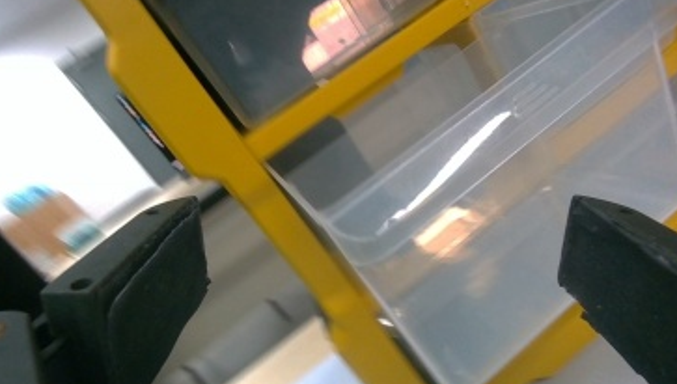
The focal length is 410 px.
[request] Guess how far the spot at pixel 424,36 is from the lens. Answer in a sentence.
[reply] The distance from the camera to the spot at pixel 424,36 is 18.0 centimeters.
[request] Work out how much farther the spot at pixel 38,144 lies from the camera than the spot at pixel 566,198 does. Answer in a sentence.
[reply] The camera's distance to the spot at pixel 38,144 is greater than its distance to the spot at pixel 566,198 by 284.3 centimeters.
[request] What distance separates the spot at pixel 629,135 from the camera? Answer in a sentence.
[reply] The z-distance from the camera to the spot at pixel 629,135 is 21.7 centimeters.
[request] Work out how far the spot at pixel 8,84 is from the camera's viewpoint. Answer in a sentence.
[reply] In this image, the depth of the spot at pixel 8,84 is roughly 294.6 centimeters.
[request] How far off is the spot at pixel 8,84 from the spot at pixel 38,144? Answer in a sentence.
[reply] The segment joining the spot at pixel 38,144 and the spot at pixel 8,84 has a length of 46.3 centimeters.
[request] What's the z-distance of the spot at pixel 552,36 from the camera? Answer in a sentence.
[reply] From the viewpoint of this photo, the spot at pixel 552,36 is 20.3 centimeters away.
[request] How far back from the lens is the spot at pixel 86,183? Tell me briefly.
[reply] The spot at pixel 86,183 sits 319.4 centimeters from the camera.
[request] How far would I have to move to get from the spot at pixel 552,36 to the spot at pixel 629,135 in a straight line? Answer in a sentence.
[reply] Measured point to point, the spot at pixel 552,36 and the spot at pixel 629,135 are 7.0 centimeters apart.
